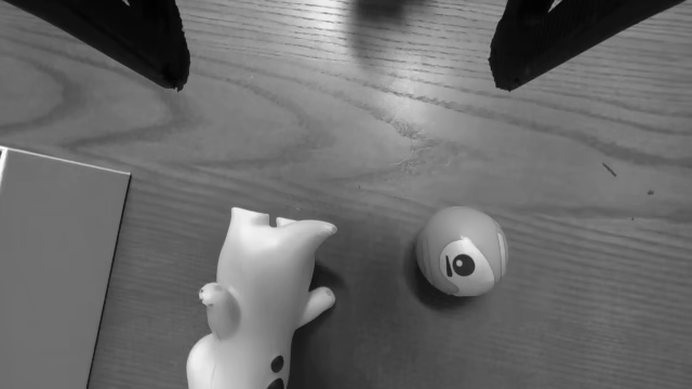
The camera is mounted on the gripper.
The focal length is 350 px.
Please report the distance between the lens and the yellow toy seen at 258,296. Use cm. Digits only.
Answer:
20.9
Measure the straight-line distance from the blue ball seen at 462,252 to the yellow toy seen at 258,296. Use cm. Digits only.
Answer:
12.3
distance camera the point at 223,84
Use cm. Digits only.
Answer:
28.5
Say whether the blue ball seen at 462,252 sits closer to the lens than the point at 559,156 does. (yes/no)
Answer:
yes
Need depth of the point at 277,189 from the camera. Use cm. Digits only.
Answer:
27.6
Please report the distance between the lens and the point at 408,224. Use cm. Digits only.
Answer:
26.8
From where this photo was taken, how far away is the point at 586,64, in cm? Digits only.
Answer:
27.0
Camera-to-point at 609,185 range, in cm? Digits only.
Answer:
26.2
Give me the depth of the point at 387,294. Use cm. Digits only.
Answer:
26.5
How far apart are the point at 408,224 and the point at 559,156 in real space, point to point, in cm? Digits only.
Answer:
12.7
